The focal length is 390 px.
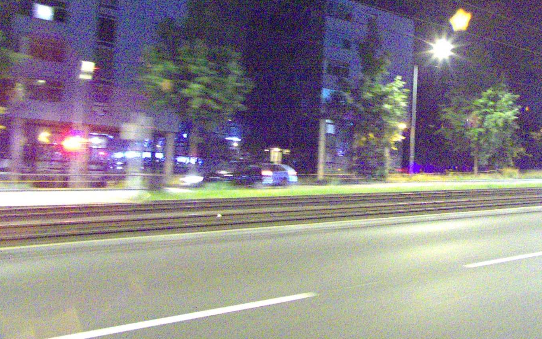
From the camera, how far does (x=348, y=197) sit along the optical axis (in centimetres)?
1407

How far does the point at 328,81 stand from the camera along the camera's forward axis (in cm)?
4618

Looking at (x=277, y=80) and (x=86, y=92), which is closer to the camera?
(x=86, y=92)

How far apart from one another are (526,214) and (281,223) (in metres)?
7.02

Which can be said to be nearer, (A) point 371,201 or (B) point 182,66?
(A) point 371,201

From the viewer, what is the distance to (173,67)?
2539 centimetres

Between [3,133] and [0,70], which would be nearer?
[0,70]

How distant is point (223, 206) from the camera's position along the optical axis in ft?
38.8

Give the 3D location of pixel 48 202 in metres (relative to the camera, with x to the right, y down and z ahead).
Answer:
(-6.80, 0.97, 12.54)

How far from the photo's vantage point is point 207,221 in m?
8.15

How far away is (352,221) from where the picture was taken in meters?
8.45

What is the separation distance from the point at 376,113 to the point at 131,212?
25.9 meters

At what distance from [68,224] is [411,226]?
23.2 ft

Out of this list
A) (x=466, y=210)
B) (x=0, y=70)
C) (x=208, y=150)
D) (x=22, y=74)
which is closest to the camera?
(x=466, y=210)

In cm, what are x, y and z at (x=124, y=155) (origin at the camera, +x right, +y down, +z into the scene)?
(-1576, -148, 4337)

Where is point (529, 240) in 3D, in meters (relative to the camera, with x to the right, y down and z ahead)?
(4.73, 1.26, 6.91)

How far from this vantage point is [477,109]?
38949mm

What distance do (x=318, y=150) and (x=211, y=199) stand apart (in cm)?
3405

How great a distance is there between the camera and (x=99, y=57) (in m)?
36.2

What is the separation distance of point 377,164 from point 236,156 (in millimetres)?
28060

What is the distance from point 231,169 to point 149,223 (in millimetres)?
9945

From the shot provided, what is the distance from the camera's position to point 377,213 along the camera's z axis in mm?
10043

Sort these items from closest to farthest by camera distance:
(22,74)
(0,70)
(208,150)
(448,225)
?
(448,225) → (0,70) → (22,74) → (208,150)
